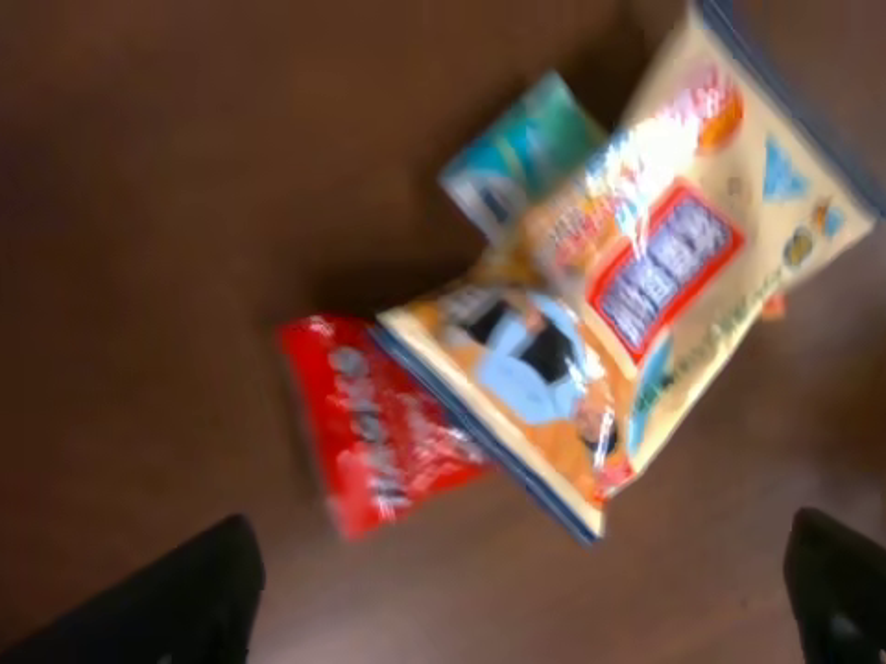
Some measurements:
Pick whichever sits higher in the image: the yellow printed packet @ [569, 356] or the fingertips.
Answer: The yellow printed packet @ [569, 356]
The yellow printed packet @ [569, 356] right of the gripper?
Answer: Yep
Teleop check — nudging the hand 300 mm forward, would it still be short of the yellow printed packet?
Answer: Nope
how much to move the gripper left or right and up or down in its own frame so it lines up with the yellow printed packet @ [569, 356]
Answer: Right by 18 mm; down by 48 mm
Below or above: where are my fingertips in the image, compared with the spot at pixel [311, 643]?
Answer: Above
